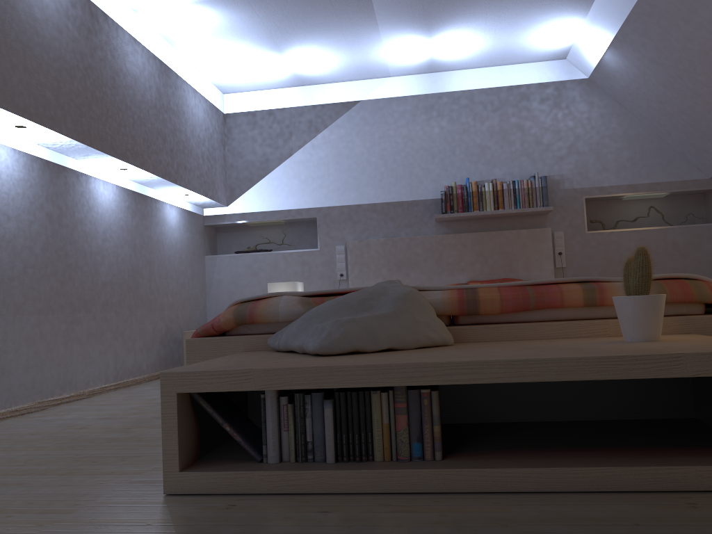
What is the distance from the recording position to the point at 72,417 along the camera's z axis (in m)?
2.83

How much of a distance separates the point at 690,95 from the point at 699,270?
1.44 m

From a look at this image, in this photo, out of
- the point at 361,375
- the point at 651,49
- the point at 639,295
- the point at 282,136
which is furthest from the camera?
the point at 282,136

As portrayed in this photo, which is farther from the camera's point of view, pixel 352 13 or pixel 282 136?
pixel 282 136

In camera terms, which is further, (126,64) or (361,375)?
(126,64)

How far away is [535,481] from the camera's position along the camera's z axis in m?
1.41

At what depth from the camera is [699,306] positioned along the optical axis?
2.11m

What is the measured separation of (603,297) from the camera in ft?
6.91

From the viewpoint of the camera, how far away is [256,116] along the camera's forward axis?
5420mm

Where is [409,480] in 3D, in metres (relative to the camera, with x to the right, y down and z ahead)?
(0.13, 0.50, 1.45)

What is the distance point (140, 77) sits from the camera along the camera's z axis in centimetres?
394

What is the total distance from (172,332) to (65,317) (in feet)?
4.35

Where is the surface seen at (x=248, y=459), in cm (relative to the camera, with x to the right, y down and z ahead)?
(-28, 51, 163)

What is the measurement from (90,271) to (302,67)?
2.38 meters

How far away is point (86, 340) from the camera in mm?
3567

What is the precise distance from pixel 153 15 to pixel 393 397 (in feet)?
11.2

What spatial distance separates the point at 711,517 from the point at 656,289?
1032 millimetres

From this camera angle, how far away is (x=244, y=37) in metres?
4.37

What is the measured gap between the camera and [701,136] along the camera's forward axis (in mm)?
4426

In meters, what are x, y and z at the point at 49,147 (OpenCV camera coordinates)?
(-1.64, -0.64, 3.30)

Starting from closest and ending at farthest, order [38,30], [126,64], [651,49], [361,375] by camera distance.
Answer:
[361,375] → [38,30] → [126,64] → [651,49]

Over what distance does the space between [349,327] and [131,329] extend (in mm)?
2692

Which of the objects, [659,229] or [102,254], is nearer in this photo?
[102,254]
